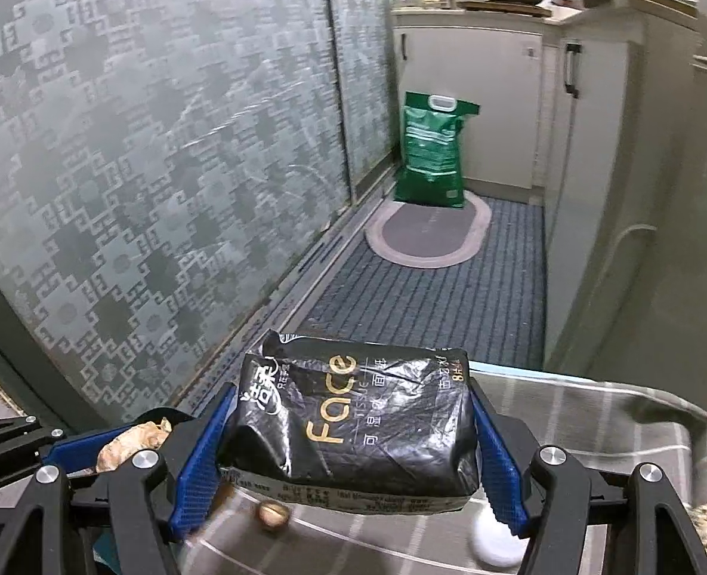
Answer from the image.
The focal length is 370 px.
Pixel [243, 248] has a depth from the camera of 27.5 inches.
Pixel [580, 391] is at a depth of 7.2 inches.
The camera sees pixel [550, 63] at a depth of 36.8 inches.
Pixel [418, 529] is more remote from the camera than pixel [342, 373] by 2.2 inches.
